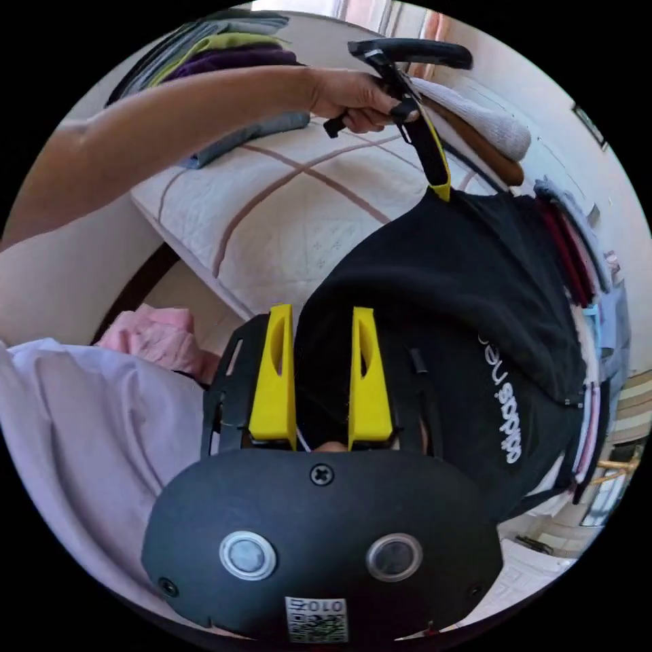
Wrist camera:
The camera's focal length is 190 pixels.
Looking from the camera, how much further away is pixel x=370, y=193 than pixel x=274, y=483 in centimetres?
15
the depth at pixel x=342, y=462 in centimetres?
5
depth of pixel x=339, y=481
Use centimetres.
4
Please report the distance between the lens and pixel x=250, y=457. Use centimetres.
5
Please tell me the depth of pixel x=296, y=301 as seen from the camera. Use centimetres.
17
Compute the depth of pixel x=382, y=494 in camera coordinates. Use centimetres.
4
